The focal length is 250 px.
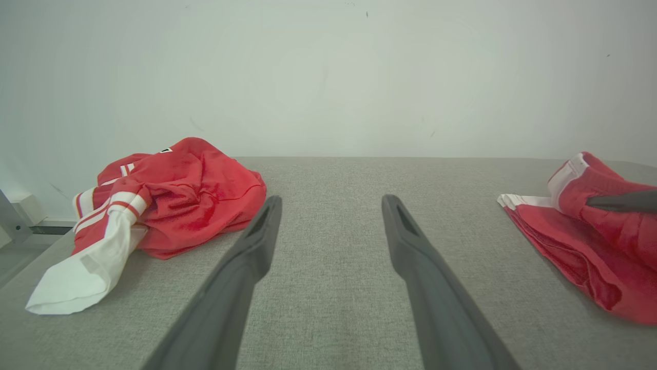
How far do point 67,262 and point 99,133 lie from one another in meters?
0.564

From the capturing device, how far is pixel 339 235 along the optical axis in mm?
268

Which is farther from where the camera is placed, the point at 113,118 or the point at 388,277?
the point at 113,118

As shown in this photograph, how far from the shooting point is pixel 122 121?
598 mm

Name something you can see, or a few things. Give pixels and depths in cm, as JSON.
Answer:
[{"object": "shorts", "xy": [590, 241], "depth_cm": 22.2}]

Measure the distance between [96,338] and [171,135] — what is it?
1.788 feet

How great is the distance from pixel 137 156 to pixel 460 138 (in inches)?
26.56

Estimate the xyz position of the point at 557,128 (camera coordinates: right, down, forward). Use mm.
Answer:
(586, -172, 616)

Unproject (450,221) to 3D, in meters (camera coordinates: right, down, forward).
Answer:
(0.143, 0.029, 0.289)

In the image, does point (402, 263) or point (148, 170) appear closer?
point (402, 263)

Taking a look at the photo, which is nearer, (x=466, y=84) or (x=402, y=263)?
(x=402, y=263)

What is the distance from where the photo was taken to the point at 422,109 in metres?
0.592

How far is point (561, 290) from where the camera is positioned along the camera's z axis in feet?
0.703

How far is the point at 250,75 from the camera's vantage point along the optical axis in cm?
55.2

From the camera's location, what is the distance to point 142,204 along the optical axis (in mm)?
222

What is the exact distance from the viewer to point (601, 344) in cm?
17.9

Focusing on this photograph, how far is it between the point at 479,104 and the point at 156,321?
709 mm

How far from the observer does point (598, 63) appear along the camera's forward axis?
1.781ft
